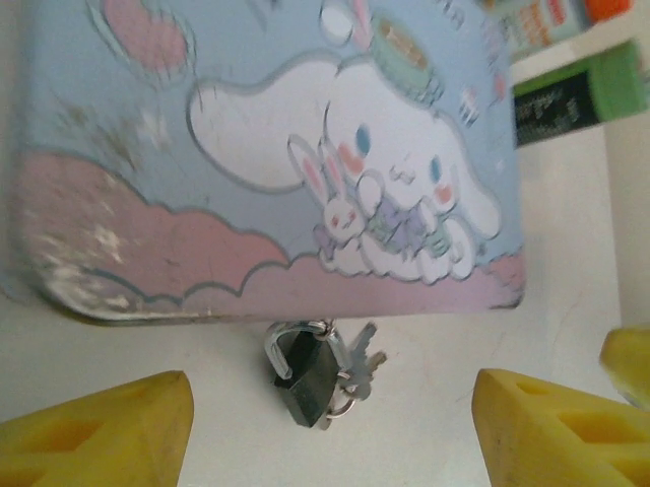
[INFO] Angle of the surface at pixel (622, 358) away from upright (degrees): 33
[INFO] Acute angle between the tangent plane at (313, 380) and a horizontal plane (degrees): 19
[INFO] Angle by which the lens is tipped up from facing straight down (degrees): 43
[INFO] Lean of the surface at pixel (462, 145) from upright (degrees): 90
